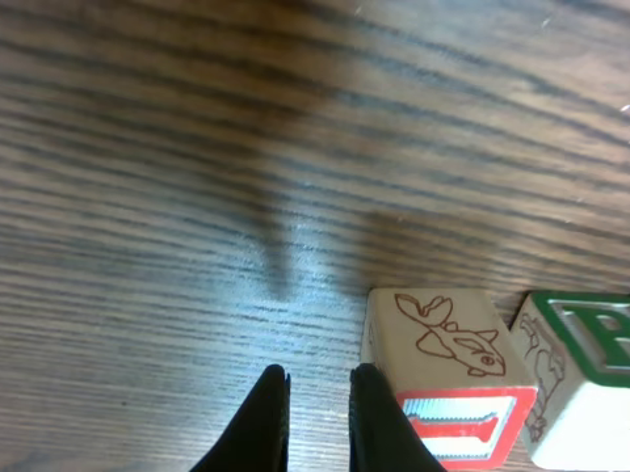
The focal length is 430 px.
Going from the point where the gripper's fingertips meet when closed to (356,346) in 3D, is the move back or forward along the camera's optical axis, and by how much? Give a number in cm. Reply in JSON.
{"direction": "forward", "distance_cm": 2.3}

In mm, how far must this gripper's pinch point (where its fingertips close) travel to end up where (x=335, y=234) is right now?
35

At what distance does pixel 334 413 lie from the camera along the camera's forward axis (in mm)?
134

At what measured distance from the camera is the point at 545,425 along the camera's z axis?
0.313 feet

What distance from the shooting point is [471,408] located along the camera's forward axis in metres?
0.08

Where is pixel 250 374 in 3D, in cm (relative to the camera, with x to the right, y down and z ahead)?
(-1.9, 4.0, 12.3)

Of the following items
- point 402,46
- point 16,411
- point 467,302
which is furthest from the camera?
point 16,411

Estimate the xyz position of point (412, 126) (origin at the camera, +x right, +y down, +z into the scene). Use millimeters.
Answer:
(19, -22, 85)

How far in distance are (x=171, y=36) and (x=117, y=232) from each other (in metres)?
0.04

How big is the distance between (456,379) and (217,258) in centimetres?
5.8

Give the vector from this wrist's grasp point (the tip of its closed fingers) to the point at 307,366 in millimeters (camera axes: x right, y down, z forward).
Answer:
(-1, 3, 27)

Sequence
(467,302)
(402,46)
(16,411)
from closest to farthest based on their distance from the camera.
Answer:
(402,46), (467,302), (16,411)

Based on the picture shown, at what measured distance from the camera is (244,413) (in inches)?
2.77

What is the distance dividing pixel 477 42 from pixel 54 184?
8.8cm

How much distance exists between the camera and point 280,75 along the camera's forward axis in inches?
3.09

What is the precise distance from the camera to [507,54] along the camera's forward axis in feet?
0.26

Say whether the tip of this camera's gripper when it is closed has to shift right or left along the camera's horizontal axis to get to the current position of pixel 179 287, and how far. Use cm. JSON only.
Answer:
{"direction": "left", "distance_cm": 3.2}

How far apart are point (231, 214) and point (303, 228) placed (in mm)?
16

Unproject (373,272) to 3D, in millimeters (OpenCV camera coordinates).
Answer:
(14, 9, 104)

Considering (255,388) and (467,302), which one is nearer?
(255,388)

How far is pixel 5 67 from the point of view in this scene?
0.08 metres

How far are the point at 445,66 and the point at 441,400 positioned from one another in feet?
0.21

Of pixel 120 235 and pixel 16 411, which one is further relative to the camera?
pixel 16 411

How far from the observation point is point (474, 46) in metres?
0.08

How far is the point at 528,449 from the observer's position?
0.10 metres

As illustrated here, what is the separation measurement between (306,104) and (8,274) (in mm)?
82

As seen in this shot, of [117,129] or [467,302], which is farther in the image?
[467,302]
